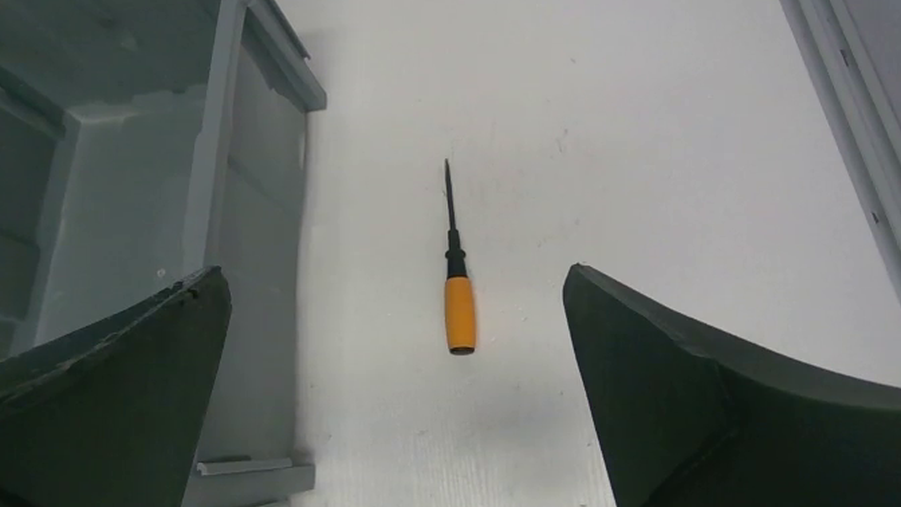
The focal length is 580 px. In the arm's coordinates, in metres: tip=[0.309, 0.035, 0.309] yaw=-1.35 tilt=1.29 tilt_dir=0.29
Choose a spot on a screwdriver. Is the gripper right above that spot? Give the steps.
Screwdriver: pixel (457, 270)
Where the gripper would land: (497, 390)
Offset right in the image ≈ -0.024 m
Offset up in the image ≈ 0.087 m
Image right, in the arm's axes = (cos(yaw), sin(yaw)) = (cos(-1.35), sin(-1.35)) = (0.219, -0.976)
Image up, in the arm's axes = (-sin(yaw), cos(yaw)) = (0.976, 0.219)
Move = offset right * image right + offset up * image up = -0.024 * (0.219, -0.976) + 0.087 * (0.976, 0.219) = (0.080, 0.042) m
Goal = tip + move = (0.309, 0.035) + (0.080, 0.042) = (0.389, 0.077) m
Length of the move = sqrt(0.080^2 + 0.042^2) = 0.090 m
Lined up (within 0.02 m)? 0.090 >= 0.02, so no
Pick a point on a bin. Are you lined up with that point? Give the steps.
Bin: pixel (236, 55)
Where the gripper would land: (497, 390)
Offset right in the image ≈ -0.139 m
Offset up in the image ≈ 0.192 m
Image right, in the arm's axes = (cos(yaw), sin(yaw)) = (cos(-1.35), sin(-1.35)) = (0.219, -0.976)
Image up, in the arm's axes = (-sin(yaw), cos(yaw)) = (0.976, 0.219)
Move = offset right * image right + offset up * image up = -0.139 * (0.219, -0.976) + 0.192 * (0.976, 0.219) = (0.157, 0.178) m
Goal = tip + move = (0.309, 0.035) + (0.157, 0.178) = (0.466, 0.213) m
Length of the move = sqrt(0.157^2 + 0.178^2) = 0.237 m
Lined up (within 0.02 m)? 0.237 >= 0.02, so no
